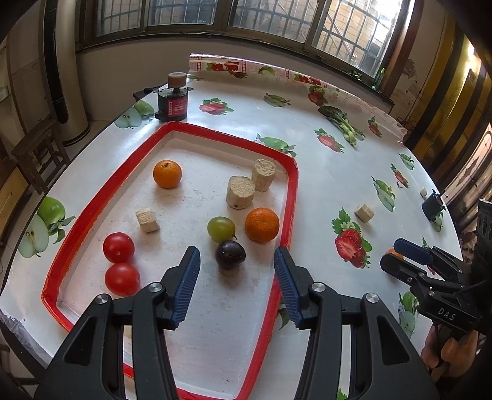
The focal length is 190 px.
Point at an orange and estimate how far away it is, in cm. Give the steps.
Location: (262, 224)
Edge pixels: (262, 207), (262, 243)
Size in the image = 243 - 207 = 36 px
True size ~ 3.6 cm
Distance from the camera = focal length * true size / size in the image = 190 * 3.6 / 36 = 19.0 cm
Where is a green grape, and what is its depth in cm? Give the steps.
Location: (221, 228)
Edge pixels: (208, 232), (234, 224)
Size in the image = sqrt((234 - 208)**2 + (232 - 224)**2) = 27 px
True size ~ 2.7 cm
Distance from the camera = focal length * true size / size in the image = 190 * 2.7 / 27 = 19.0 cm
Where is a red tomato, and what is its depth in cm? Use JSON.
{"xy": [118, 247], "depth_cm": 14.0}
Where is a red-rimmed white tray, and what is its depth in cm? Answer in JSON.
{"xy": [217, 349], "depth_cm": 12.9}
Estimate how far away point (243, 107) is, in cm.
39.8
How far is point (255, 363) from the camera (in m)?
0.107
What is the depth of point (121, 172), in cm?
19.5
